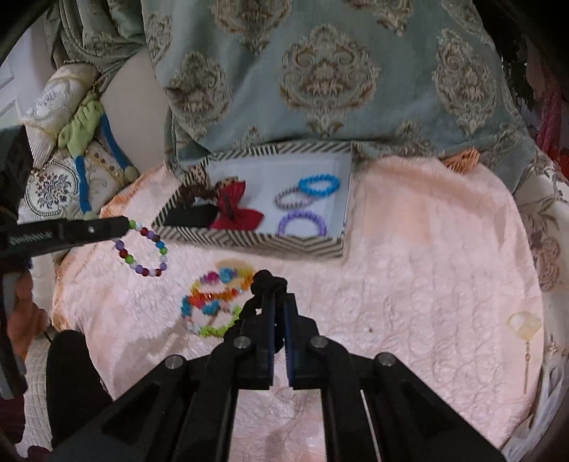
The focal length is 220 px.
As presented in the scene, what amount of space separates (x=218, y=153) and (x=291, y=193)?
259 mm

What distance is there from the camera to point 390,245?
23.9cm

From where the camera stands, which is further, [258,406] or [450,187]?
[450,187]

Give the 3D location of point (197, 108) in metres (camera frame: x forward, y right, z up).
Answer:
(0.443, -0.192, 0.334)

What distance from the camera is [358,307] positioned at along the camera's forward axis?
201mm

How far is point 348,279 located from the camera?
22.8 centimetres

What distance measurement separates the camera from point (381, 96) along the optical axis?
30.6 centimetres

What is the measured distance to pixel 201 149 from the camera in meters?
0.528

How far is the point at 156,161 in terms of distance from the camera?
0.725 m

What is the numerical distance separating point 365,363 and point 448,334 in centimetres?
16.6

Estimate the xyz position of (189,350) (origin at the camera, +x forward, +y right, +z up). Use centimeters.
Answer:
(20.9, -9.6, -12.0)

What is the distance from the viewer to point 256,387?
61 millimetres

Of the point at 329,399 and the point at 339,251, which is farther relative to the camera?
the point at 339,251

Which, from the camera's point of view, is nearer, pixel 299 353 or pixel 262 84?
pixel 299 353

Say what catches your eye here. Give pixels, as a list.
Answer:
- multicoloured bead bracelet [143, 250]

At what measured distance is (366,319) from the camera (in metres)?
0.190

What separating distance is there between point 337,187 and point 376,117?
17.8 cm

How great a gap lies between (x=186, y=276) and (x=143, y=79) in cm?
71.2
